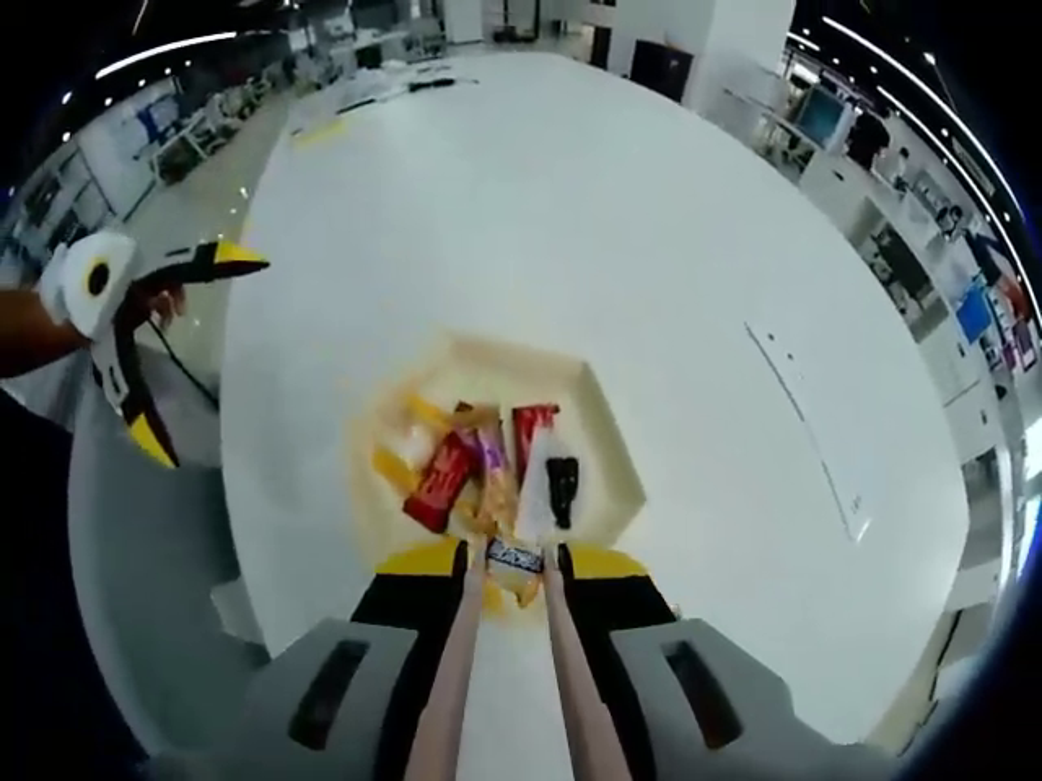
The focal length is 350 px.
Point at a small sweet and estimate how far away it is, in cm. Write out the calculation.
Pixel: (450, 467)
Opposite edges: (423, 470), (460, 492)
Size in pixels = sqrt((460 - 423)^2 + (492 - 470)^2) = 43 px
Physical size: about 3.0 cm
Distance from the camera = focal length * physical size / size in pixels = 350 * 3.0 / 43 = 24.4 cm
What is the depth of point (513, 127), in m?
0.521
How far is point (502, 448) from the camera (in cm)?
22.8
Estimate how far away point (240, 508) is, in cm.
23.1
